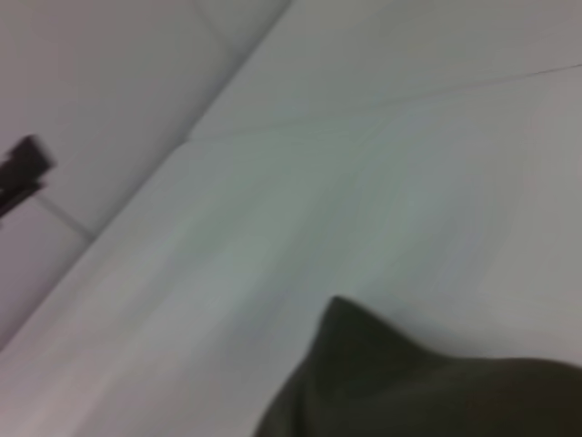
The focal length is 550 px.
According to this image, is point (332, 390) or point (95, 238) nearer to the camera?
point (332, 390)

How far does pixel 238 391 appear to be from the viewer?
366 mm

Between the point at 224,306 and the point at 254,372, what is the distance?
93mm

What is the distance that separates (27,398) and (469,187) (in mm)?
475

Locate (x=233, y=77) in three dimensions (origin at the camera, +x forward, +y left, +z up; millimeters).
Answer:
(906, 103, 236)

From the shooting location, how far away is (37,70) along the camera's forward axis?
745 millimetres

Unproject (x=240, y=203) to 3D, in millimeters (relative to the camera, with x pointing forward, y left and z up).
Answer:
(572, 58, 19)

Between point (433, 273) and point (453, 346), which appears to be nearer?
point (453, 346)

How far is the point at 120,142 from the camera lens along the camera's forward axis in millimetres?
819

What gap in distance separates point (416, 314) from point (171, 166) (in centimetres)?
55.2

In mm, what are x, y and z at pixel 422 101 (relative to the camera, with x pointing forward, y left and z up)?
(487, -111, 106)

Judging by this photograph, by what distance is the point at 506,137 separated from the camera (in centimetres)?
38.5

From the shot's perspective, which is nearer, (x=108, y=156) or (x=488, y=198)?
(x=488, y=198)

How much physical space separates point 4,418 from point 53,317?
14.1 centimetres

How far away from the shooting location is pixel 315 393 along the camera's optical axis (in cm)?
31.0

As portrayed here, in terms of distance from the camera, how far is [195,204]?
64.4 cm

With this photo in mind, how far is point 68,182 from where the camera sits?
77.9cm

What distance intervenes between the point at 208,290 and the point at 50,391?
197 millimetres

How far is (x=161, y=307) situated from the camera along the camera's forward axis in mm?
518

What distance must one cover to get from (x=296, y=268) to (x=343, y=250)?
43mm

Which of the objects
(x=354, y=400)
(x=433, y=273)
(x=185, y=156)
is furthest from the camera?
(x=185, y=156)

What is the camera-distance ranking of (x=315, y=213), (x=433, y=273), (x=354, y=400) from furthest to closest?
(x=315, y=213) > (x=433, y=273) > (x=354, y=400)

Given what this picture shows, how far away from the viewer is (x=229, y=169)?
65.2 centimetres
